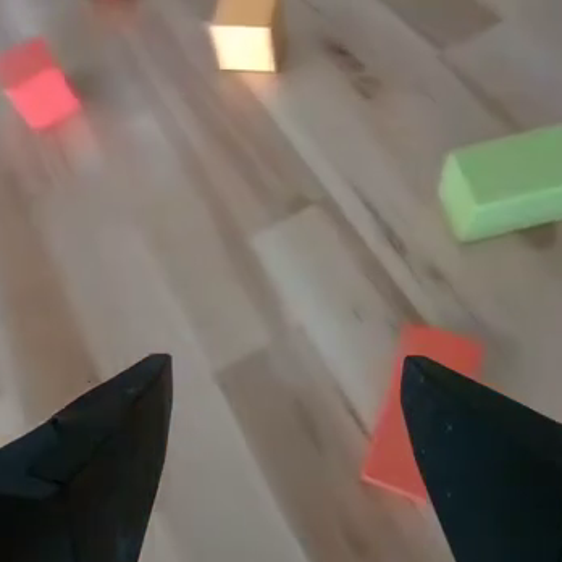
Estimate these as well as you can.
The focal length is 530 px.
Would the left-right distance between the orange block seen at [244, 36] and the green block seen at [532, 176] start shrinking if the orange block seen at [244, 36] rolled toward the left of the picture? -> no
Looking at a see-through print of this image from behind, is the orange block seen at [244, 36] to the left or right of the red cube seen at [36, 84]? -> left
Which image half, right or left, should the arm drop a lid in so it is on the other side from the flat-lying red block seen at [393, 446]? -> left
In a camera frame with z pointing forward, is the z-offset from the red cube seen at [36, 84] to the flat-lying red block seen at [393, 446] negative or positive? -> negative
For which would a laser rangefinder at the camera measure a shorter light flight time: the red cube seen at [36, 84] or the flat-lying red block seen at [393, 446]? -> the flat-lying red block
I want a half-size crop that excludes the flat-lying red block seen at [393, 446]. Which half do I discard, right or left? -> right
